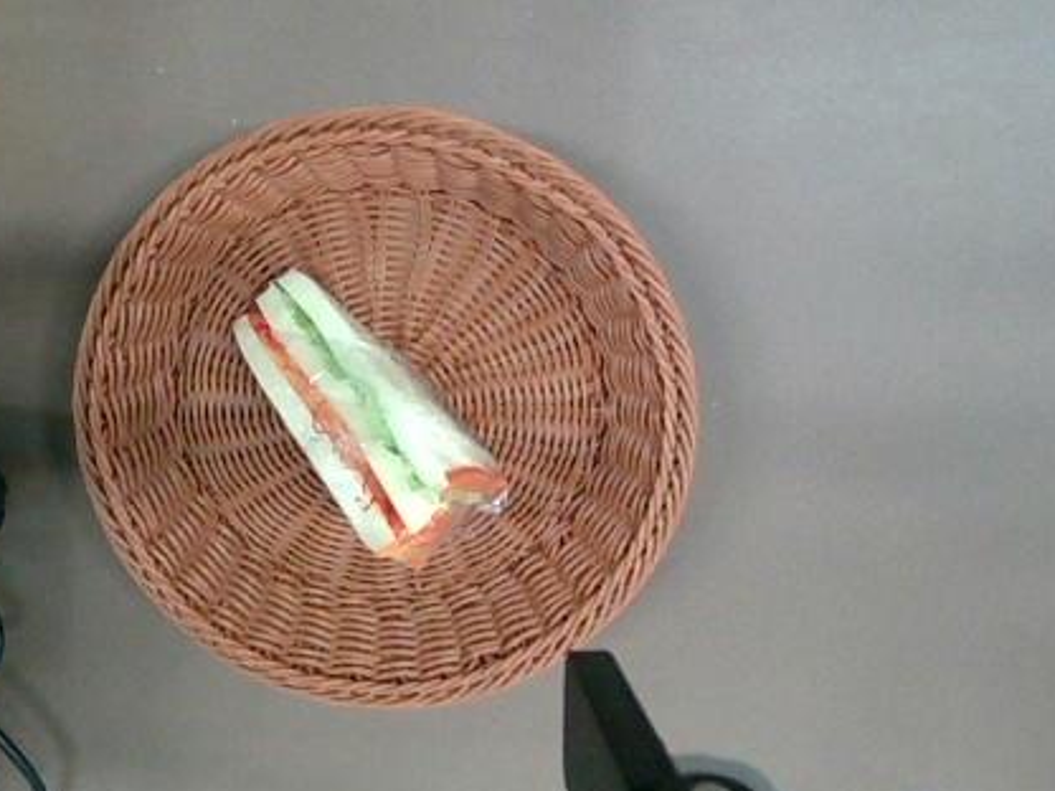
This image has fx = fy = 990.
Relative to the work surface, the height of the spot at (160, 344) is 2.3 centimeters.
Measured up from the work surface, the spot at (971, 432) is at 0.0 centimeters.
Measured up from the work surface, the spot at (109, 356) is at 5.1 centimeters.
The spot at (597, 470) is 1.8 centimeters above the work surface.
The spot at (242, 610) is 3.5 centimeters above the work surface.
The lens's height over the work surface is 49.8 centimeters.
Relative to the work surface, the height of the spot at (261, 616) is 3.3 centimeters.
